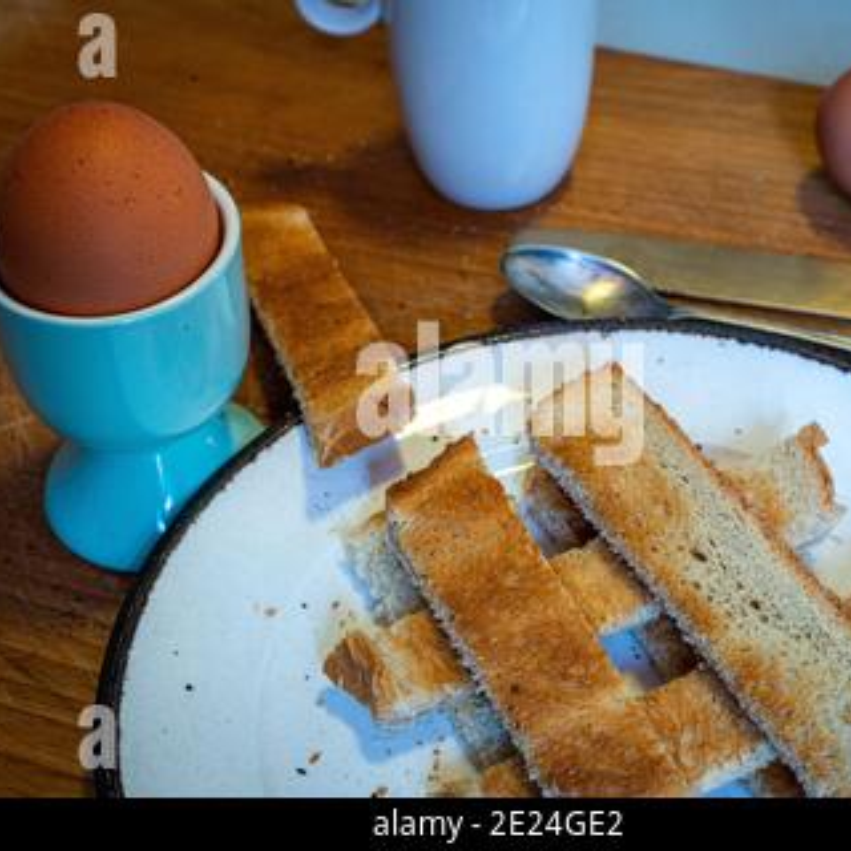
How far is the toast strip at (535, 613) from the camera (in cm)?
21.7
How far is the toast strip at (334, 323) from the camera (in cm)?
28.5
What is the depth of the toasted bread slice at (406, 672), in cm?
21.9
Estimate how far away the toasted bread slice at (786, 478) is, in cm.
24.5
